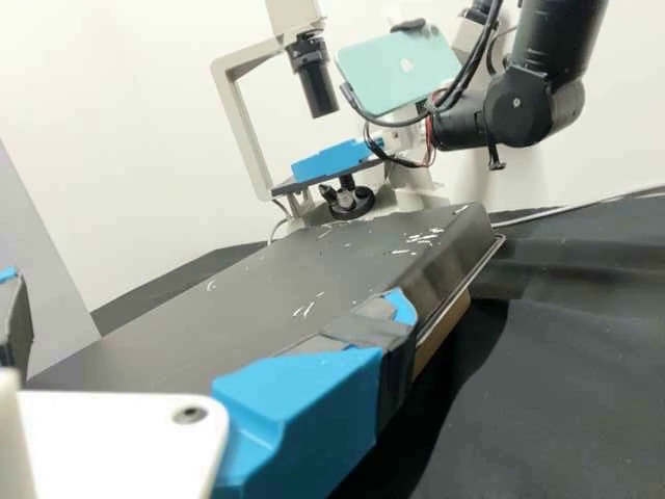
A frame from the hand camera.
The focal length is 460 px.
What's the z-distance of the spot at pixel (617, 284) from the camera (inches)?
Roughly 17.1 inches

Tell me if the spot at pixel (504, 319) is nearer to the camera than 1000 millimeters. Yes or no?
Yes

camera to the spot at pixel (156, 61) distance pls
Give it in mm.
Roughly 1132 millimeters

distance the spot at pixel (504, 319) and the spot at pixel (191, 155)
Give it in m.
Roughly 0.968 meters

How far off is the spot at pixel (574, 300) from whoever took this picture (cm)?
Roughly 43.2 centimeters

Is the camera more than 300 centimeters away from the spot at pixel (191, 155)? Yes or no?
No

